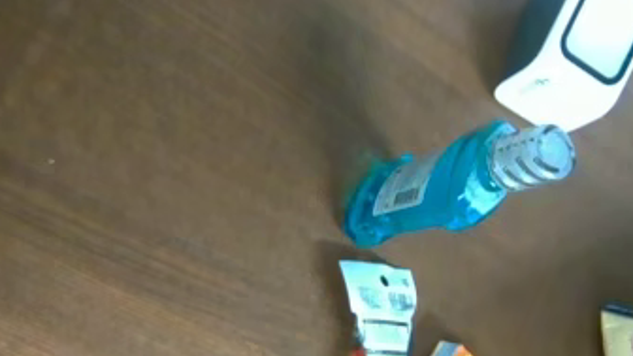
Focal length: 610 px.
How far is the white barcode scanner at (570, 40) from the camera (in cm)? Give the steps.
Actual size ≈ 9.7 cm
Endpoints: (521, 21), (631, 65)
Size in the image = √((631 - 521)² + (65 - 21)²) = 118 px
Depth = focal length · actual size / size in the image = 610 · 9.7 / 118 = 50.1 cm
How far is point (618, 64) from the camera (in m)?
0.512
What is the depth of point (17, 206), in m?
0.384
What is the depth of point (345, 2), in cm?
50.2
